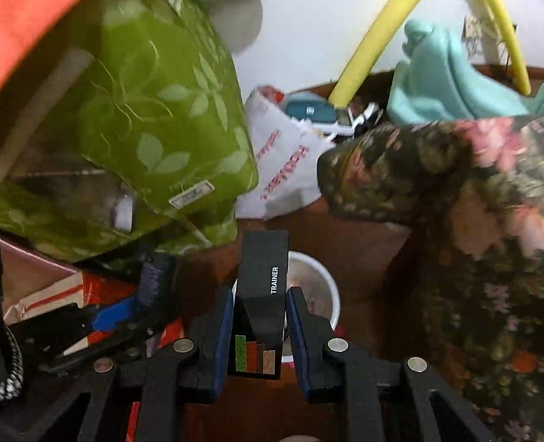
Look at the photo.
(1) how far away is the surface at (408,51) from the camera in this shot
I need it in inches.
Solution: Depth: 18.8 inches.
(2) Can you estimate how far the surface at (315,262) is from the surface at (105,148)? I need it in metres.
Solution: 0.348 metres or so.
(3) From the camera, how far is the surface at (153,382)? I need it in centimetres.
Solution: 5.8 centimetres, roughly.
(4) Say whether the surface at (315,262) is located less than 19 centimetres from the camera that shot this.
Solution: no
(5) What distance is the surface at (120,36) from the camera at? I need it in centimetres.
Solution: Close to 13.5 centimetres.
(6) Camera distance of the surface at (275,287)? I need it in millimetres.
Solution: Maybe 123 millimetres.
